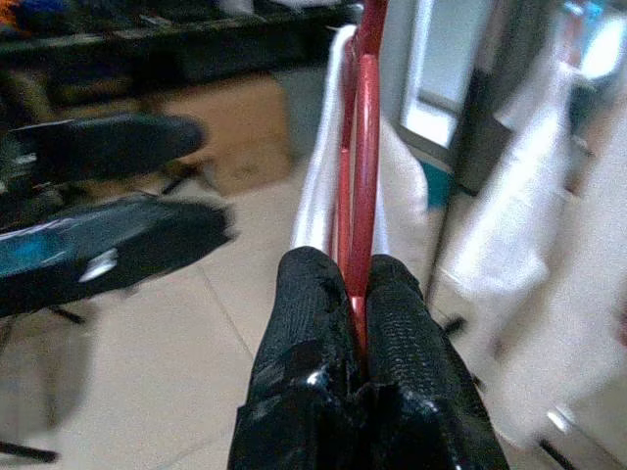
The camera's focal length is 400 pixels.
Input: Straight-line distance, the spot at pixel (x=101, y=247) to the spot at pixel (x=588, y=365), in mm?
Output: The distance is about 592 millimetres.
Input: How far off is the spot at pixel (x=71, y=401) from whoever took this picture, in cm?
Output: It's roughly 94 centimetres from the lens.
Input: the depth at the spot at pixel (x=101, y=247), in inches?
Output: That's 4 inches.
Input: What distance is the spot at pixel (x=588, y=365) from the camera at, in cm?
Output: The spot at pixel (x=588, y=365) sits about 50 centimetres away.
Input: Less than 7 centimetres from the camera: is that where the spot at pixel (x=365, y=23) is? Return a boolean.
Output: False
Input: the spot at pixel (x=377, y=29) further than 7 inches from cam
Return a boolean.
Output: False
